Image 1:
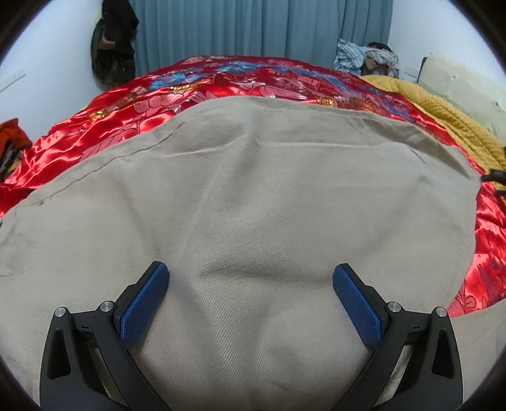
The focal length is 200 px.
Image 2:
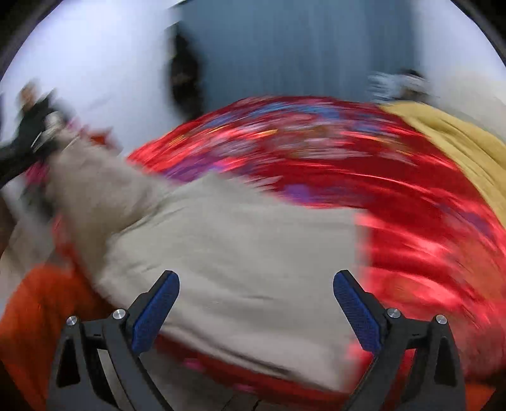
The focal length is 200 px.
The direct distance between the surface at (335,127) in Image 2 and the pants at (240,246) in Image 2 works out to 0.602 meters.
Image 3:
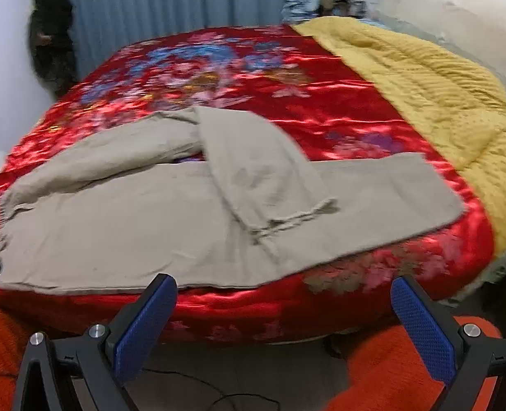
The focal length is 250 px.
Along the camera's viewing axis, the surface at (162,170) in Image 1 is 0.127 meters out.
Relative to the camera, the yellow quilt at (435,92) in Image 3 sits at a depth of 0.529 meters.
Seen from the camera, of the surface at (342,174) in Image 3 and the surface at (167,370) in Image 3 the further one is the surface at (167,370) in Image 3.
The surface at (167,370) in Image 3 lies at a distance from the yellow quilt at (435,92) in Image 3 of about 1.145 meters.
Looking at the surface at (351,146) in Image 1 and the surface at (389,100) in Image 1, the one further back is the surface at (389,100) in Image 1.
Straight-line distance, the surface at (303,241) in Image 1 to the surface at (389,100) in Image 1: 0.721 meters.
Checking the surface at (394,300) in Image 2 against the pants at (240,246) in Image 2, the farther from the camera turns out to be the pants at (240,246) in Image 2.
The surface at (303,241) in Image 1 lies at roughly 0.102 meters from the camera.
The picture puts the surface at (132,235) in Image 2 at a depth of 0.250 meters.
